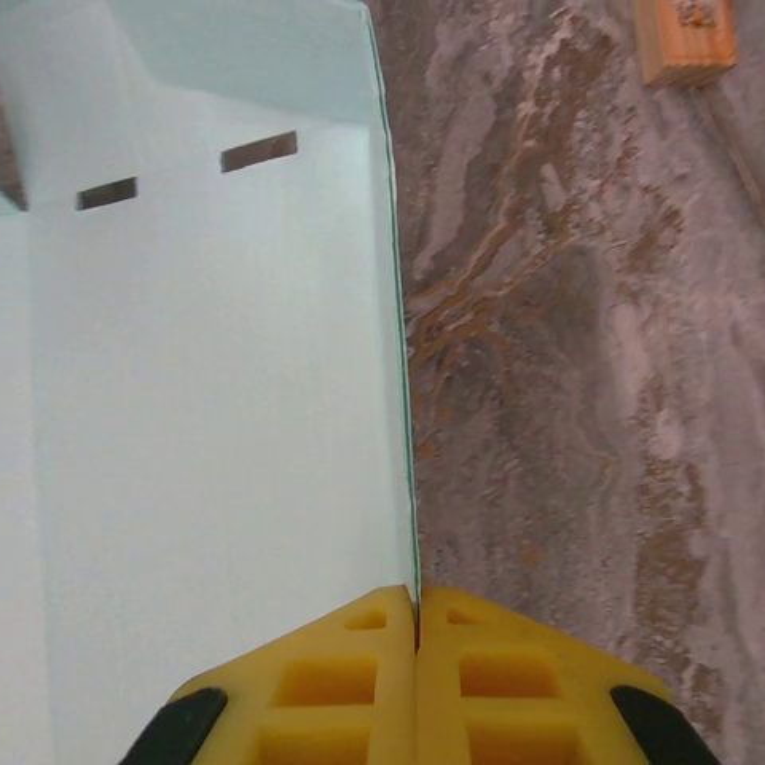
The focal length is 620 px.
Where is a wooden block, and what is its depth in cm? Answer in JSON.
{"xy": [686, 35], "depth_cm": 21.1}
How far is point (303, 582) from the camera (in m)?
0.150
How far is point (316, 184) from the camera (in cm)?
16.5
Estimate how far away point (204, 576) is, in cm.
15.2
